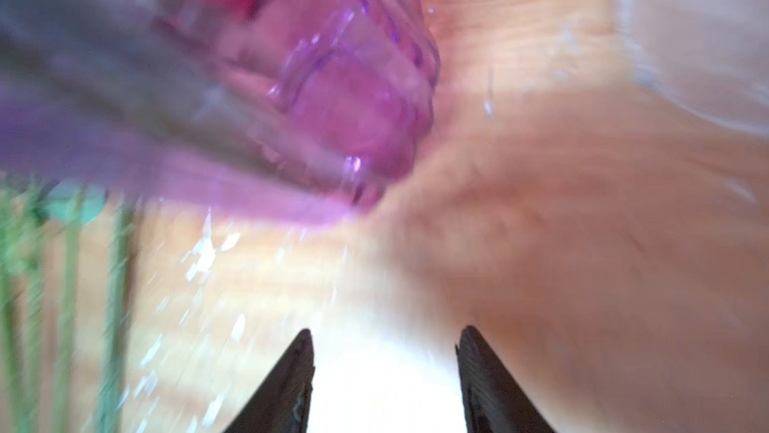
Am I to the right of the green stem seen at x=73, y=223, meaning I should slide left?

yes

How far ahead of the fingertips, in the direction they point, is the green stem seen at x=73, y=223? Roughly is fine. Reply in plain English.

Projected onto the approach axis, the distance from the fingertips to the green stem seen at x=73, y=223 comes to 137mm.

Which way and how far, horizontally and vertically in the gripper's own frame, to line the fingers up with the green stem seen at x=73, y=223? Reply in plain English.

To center the green stem seen at x=73, y=223 on the tool axis, the gripper moves 255mm left and 52mm down.

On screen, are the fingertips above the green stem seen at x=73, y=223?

No.

